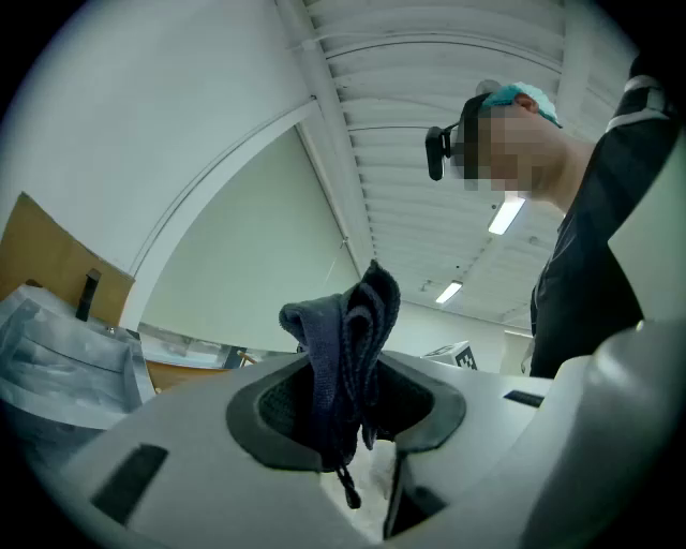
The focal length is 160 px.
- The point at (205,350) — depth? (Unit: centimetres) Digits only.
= 103.5
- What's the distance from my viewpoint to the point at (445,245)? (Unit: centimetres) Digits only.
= 233.1
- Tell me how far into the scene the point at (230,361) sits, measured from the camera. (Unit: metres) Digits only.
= 1.183
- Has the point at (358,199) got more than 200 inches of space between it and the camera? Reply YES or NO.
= NO
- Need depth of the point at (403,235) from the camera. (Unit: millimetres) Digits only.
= 2547
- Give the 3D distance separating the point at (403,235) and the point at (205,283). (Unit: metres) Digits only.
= 2.622
